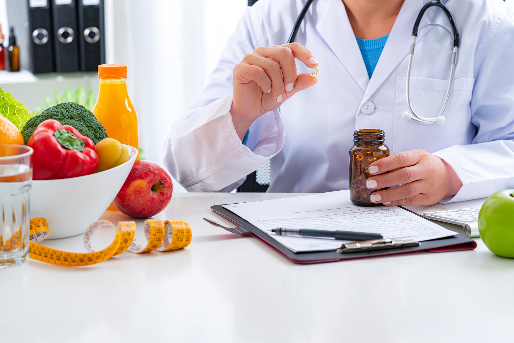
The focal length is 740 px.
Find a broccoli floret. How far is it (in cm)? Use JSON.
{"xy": [68, 119], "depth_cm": 91.8}
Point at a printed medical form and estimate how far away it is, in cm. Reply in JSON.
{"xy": [334, 218], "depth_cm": 96.0}
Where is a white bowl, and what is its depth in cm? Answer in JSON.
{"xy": [77, 199], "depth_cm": 87.2}
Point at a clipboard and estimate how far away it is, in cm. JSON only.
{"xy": [332, 254], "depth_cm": 85.7}
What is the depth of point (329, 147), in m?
1.242
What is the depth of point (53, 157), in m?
0.847
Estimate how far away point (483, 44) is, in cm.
119.8
